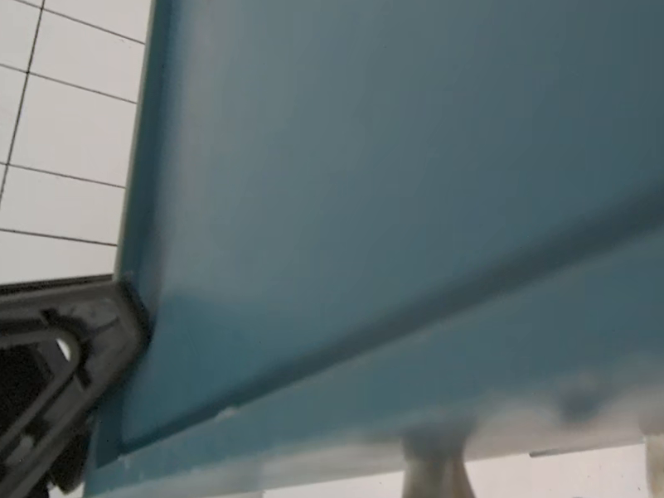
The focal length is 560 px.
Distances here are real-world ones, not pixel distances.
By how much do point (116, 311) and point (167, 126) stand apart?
49 millimetres

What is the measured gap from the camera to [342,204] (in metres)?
0.08

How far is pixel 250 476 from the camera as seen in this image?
0.11 m

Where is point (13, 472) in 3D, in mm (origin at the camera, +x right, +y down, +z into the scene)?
(-66, 45, 149)

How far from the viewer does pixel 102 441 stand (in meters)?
0.16

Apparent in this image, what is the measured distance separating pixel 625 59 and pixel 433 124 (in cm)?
2.3

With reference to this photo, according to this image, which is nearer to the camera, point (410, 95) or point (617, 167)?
point (617, 167)

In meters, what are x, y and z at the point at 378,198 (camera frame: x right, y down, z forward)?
(0.006, -0.006, 0.069)

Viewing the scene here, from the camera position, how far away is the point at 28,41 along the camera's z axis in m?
0.61

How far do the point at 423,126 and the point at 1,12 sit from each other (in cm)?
65.0

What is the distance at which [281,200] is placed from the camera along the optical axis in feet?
0.32

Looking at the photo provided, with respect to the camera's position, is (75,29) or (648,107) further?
(75,29)

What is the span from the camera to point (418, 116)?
6.3 centimetres

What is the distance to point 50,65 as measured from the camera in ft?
2.04

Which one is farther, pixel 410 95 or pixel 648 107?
pixel 410 95

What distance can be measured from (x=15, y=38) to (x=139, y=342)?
1.825 feet

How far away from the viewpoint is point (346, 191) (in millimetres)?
76

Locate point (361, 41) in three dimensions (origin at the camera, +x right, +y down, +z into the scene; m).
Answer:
(0.005, -0.027, 0.078)

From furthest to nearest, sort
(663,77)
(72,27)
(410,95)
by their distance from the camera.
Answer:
(72,27)
(410,95)
(663,77)

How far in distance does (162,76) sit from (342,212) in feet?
0.42

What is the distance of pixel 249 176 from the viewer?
0.11 metres

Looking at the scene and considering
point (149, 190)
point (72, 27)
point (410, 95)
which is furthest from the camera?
point (72, 27)
